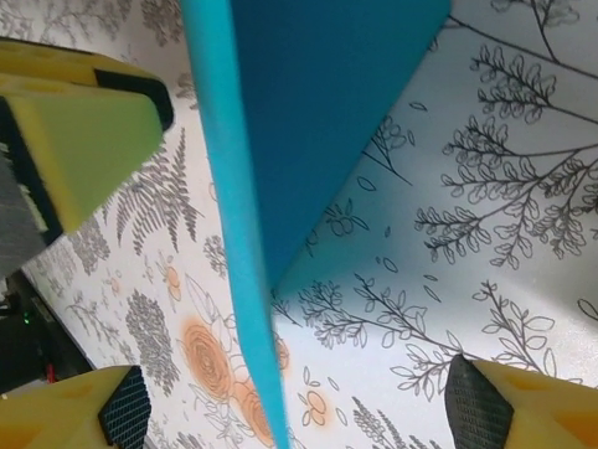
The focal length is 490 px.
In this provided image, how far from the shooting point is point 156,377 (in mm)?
288

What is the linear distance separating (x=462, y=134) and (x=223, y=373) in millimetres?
162

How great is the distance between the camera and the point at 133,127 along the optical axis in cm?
12.5

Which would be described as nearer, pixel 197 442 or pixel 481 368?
pixel 481 368

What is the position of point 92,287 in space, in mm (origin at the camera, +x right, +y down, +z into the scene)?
(-142, 43, 332)

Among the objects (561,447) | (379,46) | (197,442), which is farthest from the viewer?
(197,442)

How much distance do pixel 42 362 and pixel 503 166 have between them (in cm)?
44.4

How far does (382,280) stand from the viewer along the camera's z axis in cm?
14.1

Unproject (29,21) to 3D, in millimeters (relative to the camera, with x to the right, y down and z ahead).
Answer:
(-171, -128, 296)

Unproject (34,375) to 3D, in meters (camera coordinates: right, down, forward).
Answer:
(-0.234, 0.133, 0.428)

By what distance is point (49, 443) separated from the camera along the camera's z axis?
0.213ft

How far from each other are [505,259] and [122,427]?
87 millimetres

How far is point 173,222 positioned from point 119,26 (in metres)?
0.093

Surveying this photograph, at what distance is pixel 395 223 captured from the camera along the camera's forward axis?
0.132 m

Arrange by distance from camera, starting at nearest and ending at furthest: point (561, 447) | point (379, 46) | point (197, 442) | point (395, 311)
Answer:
1. point (561, 447)
2. point (379, 46)
3. point (395, 311)
4. point (197, 442)

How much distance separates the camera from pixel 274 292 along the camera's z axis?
0.180 m

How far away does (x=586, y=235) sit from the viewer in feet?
0.322

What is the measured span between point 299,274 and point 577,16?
110mm

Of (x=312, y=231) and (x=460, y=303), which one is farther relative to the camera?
(x=312, y=231)

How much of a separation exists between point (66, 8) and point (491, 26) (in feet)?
0.772

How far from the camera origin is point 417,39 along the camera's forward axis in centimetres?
11.0

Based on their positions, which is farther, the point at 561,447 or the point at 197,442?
the point at 197,442

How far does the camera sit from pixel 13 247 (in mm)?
114
